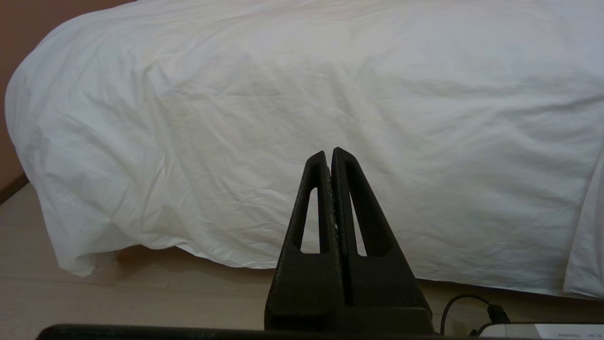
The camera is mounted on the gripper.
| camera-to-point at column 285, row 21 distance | 21.4 in. |
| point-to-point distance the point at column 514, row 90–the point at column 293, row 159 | 13.3 in. |
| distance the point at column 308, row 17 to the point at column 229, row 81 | 7.5 in. |
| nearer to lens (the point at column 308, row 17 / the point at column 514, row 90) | The point at column 514, row 90. |
